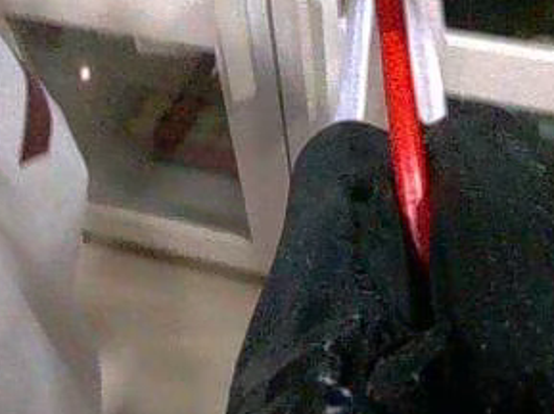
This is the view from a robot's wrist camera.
3D dist the spot at pixel (152,378) to the spot at pixel (213,255) - 16 cm
3D dist the spot at pixel (407,173) to the spot at pixel (346,140) - 1 cm
3D dist the spot at pixel (242,167) to the spot at pixel (186,37) - 17 cm
farther from viewpoint the spot at pixel (242,167) vs the spot at pixel (470,315) - the spot at pixel (242,167)
estimated depth of the spot at pixel (152,378) - 100 cm
